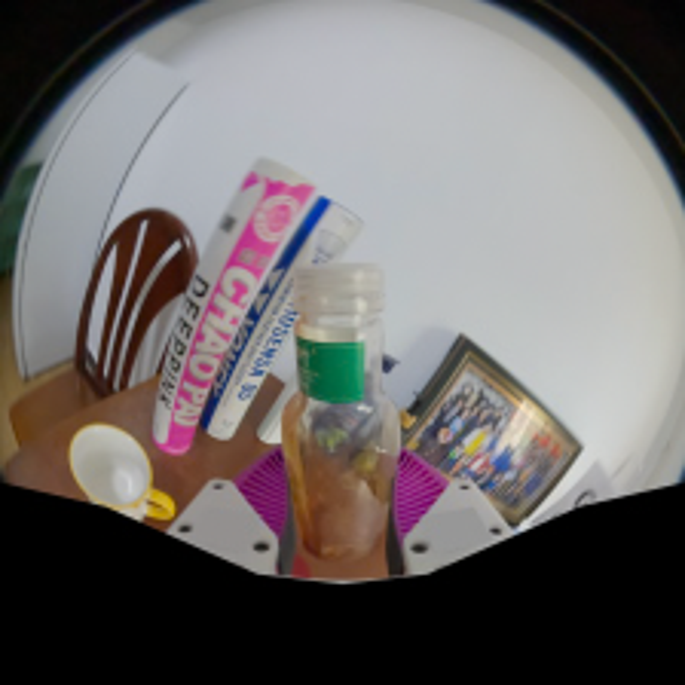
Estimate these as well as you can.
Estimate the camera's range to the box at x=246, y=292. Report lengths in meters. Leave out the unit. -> 0.235
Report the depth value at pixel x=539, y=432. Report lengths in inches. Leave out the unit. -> 20.8
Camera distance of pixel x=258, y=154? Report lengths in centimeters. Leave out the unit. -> 53.0
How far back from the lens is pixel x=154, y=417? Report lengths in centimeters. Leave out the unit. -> 28.2
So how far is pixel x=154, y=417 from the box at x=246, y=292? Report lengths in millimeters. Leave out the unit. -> 227
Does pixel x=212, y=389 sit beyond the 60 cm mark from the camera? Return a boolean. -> False
